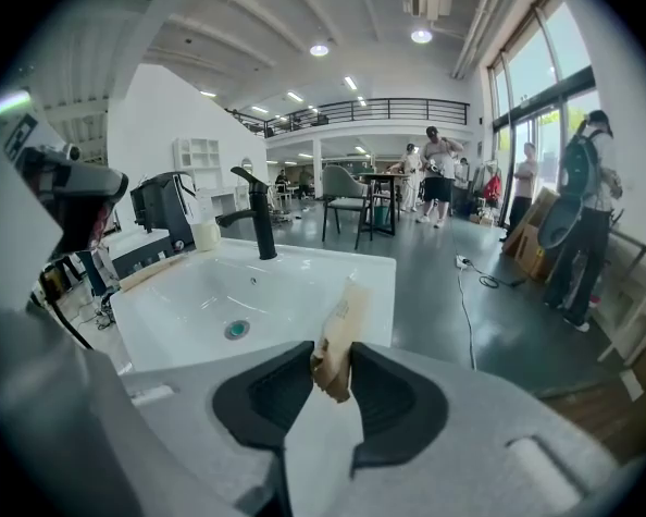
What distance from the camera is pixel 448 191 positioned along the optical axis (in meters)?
2.120

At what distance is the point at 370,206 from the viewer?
1.589 metres

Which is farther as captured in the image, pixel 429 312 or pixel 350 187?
pixel 350 187

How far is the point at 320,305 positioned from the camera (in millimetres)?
262

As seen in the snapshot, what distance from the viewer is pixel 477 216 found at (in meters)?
2.768

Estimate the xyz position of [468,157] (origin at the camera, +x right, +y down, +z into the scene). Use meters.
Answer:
(4.314, -3.100, 3.399)

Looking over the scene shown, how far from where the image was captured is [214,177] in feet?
10.497

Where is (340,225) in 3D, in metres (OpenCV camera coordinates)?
(0.273, -0.502, 2.470)

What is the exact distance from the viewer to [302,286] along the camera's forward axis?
11.95 inches

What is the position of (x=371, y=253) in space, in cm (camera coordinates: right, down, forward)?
(46.8, -5.3, 153.8)

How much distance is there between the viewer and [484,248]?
1518 mm

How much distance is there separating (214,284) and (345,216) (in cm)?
296.4

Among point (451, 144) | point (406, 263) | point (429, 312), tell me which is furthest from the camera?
point (451, 144)

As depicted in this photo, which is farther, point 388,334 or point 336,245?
point 336,245

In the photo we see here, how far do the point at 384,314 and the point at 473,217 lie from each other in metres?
4.450

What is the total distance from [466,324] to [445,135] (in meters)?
5.920

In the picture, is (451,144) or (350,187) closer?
(350,187)

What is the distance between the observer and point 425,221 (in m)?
2.632

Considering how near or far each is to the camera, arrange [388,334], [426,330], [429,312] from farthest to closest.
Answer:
[429,312] > [426,330] > [388,334]

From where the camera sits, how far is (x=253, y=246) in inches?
18.43

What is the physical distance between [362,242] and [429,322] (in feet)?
3.941

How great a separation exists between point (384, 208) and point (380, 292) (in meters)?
2.355

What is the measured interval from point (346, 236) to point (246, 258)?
1689 mm
